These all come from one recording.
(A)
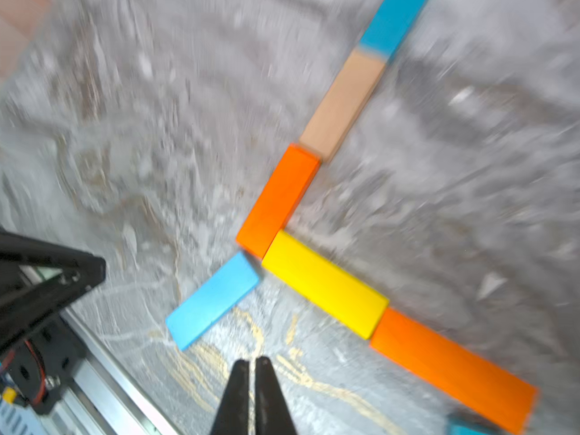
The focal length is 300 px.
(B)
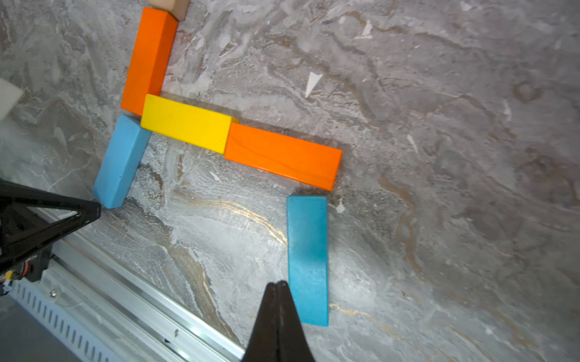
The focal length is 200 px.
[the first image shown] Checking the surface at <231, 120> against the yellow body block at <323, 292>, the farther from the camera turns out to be the surface at <231, 120>.
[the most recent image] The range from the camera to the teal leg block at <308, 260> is 0.150 meters.
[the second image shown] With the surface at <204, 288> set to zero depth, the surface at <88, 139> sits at 0.036 meters.
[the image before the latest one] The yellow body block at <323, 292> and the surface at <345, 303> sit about 0.017 meters from each other.
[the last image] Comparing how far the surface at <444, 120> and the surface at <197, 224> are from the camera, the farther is the surface at <197, 224>.
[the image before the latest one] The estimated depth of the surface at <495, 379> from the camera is 0.201 meters.
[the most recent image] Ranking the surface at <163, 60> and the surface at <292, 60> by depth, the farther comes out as the surface at <163, 60>.
